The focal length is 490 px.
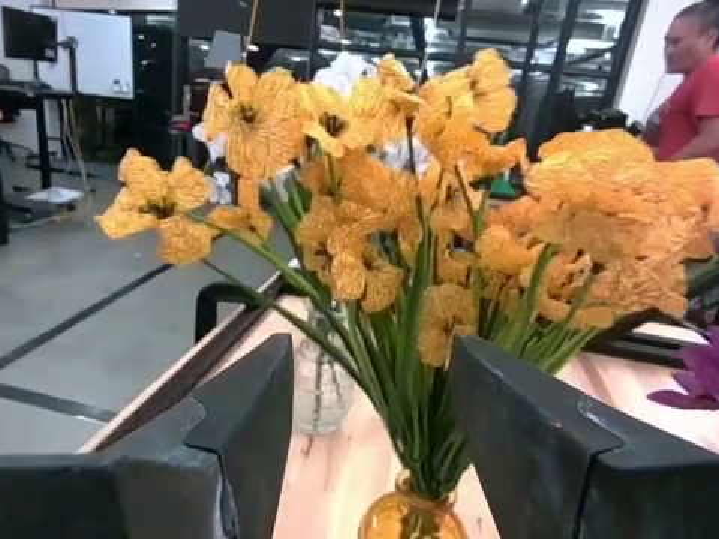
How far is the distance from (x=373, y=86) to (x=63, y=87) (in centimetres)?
416.6

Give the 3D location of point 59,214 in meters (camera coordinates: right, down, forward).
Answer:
(-2.304, -0.420, 3.562)

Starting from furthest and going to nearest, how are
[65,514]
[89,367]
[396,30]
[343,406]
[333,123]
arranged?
1. [396,30]
2. [89,367]
3. [343,406]
4. [333,123]
5. [65,514]

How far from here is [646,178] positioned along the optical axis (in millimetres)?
144

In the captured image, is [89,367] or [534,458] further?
[89,367]

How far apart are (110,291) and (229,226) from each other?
9.140ft

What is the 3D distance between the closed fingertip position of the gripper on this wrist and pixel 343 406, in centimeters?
40.3

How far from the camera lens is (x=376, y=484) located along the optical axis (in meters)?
0.435

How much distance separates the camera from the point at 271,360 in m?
0.089

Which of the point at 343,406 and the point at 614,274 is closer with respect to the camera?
the point at 614,274

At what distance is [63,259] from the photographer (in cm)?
294.1

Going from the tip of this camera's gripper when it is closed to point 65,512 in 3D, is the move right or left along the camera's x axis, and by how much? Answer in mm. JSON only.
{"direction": "left", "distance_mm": 25}

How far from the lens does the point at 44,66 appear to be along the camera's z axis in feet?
10.874

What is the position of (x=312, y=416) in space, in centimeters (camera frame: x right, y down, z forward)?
(-4.8, 14.8, 48.3)

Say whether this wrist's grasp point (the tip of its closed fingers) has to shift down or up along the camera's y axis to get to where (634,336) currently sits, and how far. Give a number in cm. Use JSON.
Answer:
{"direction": "down", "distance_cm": 8.7}

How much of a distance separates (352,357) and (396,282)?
2.02 inches

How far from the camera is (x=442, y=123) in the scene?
0.163 meters

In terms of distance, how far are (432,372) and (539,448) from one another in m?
0.134

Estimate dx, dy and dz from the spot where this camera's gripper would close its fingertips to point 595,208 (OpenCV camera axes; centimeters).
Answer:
(6.3, -3.7, 2.9)

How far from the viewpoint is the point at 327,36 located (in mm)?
4050

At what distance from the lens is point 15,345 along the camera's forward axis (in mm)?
1990

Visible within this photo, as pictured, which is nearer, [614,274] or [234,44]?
[614,274]

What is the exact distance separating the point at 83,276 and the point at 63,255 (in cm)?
41.8

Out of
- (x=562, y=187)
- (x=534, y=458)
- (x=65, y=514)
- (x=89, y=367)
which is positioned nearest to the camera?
(x=65, y=514)

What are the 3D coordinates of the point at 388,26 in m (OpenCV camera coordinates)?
(0.234, -1.995, 4.002)

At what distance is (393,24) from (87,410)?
11.962ft

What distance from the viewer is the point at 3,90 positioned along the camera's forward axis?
3072 millimetres
